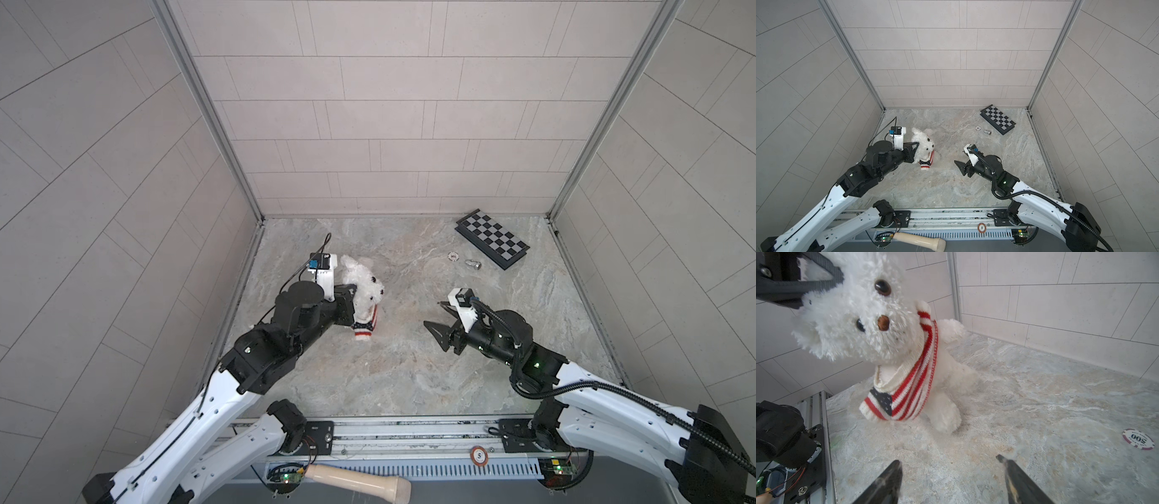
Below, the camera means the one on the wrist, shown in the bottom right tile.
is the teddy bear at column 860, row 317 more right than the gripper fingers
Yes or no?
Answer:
no
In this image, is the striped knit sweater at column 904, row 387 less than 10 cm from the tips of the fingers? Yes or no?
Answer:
no
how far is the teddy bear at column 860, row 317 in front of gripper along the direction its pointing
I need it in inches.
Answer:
4.2 in
